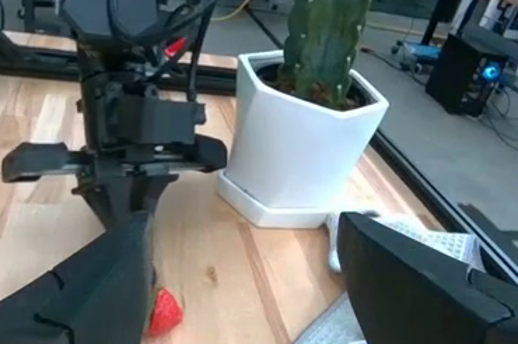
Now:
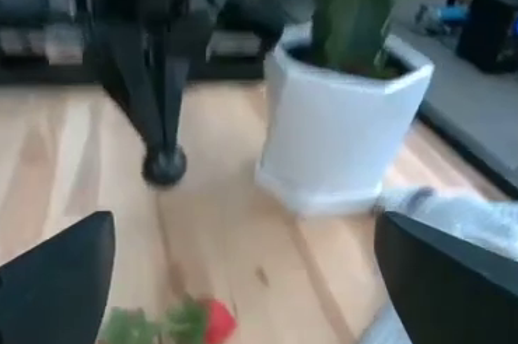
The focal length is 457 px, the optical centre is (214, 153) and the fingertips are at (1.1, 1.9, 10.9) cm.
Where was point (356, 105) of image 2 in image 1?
[316, 127]
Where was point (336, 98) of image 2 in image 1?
[299, 118]
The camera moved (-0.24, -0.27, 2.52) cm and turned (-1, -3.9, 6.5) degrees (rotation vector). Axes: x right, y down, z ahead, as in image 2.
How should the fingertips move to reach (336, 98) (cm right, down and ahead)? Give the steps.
In image 1: (299, 118)
Lens distortion: small, but the parallax is too slight for a reliable depth
Depth by eye ≈ 34.6 cm
Right of the camera = (x - centre x) * depth / focal length = (336 - 214) * 34.6 / 457 = 9.2 cm
Down from the camera = (y - centre y) * depth / focal length = (98 - 153) * 34.6 / 457 = -4.2 cm
From the fingertips = (right, down, depth) - fingertips = (9.2, -4.2, 34.6) - (1.1, 1.9, 10.9) = (8.1, -6.1, 23.7) cm
Is that point where the fingertips would close? no
